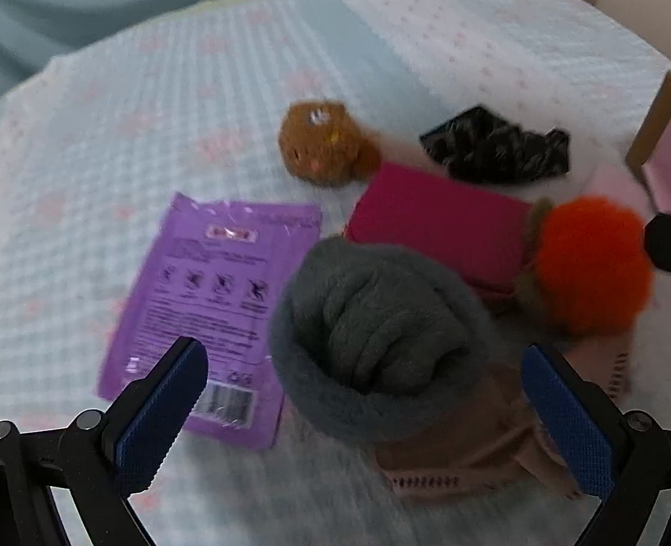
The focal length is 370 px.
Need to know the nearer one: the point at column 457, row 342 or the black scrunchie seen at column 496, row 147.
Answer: the point at column 457, row 342
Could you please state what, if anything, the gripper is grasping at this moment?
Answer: The gripper does not appear to be grasping anything, as its jaws are open.
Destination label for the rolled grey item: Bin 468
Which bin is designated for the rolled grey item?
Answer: The rolled grey item is designated for Bin 468.
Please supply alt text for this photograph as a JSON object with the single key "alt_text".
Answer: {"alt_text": "An open robotic gripper above an assortment of small, colourful items on a pale patterned cloth."}
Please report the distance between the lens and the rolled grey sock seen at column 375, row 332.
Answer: 13.3 centimeters
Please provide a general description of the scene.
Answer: An open gripper with blue pads is positioned above a bed-like surface covered in pale patterned fabric. Several small items are gathered there, including a rolled grey fabric item, a purple packet, a magenta item, a fuzzy orange ball, a brown plush object and a crumpled black item.
